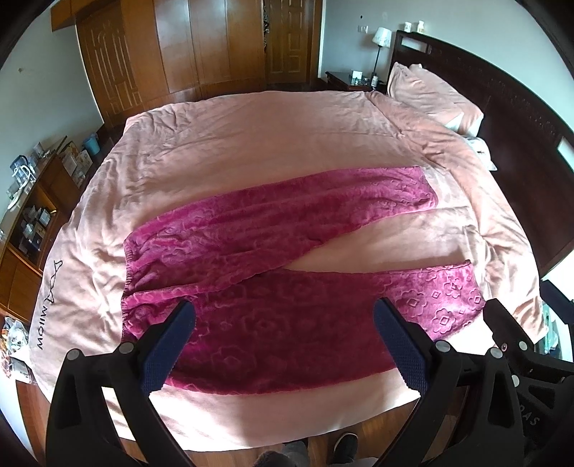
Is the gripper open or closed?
Open
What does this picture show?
A bedroom seen from above, with a dark pink long-sleeved garment spread out on a bed with pale pink covers and black gripper parts in the foreground.
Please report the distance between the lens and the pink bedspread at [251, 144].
32.0 inches
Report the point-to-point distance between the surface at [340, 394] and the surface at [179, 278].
16.8 inches
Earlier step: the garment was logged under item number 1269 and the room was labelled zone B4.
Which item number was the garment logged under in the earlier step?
The garment was logged under item number 1269.
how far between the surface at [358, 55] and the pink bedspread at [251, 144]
79.8 inches
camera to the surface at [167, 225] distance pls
20.3 inches
